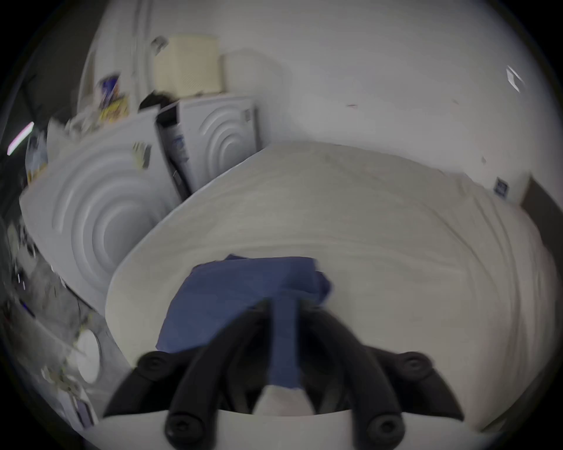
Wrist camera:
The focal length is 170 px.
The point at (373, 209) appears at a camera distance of 394 millimeters.
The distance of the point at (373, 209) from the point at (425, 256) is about 179 millimeters.
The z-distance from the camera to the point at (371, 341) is 178 millimeters.
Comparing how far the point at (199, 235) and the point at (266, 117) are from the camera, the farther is the point at (266, 117).
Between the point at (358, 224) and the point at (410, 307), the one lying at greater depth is the point at (358, 224).
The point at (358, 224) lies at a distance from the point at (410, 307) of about 210 millimeters.
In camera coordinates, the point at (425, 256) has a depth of 268 millimeters.
